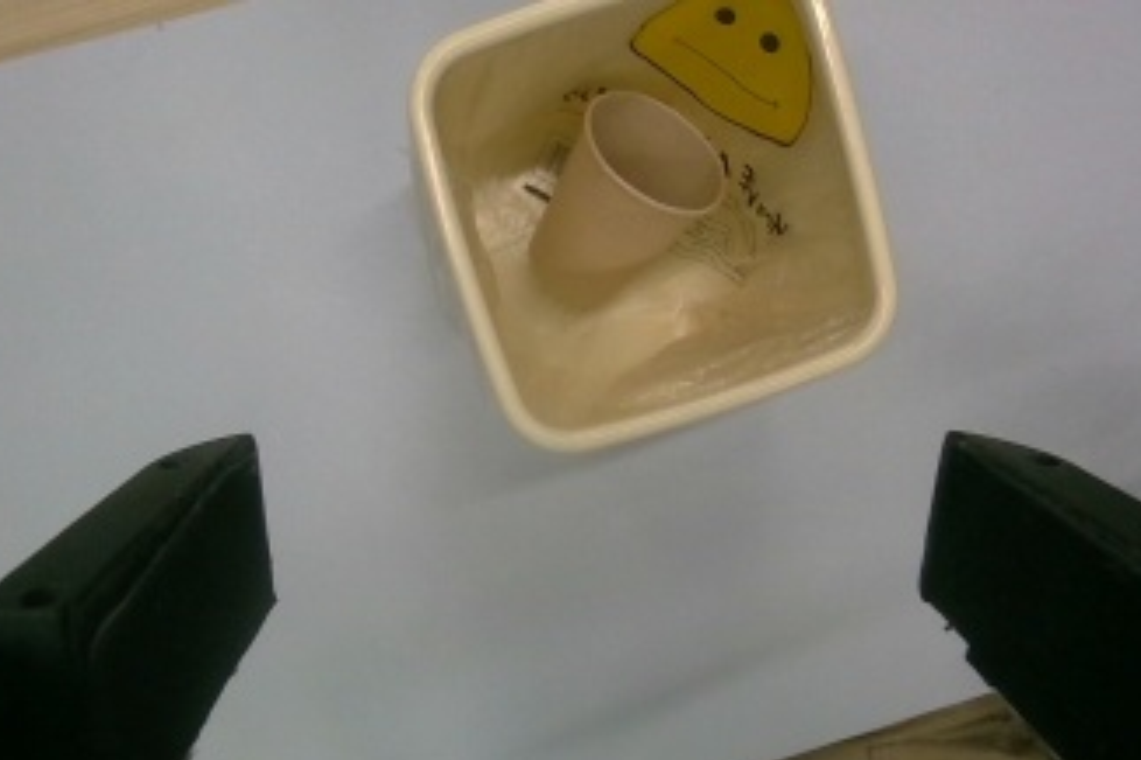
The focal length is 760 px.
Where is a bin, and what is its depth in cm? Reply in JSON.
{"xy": [467, 246], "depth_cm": 27.7}
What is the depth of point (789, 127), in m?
0.302
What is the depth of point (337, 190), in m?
0.399
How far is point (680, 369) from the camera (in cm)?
38.0
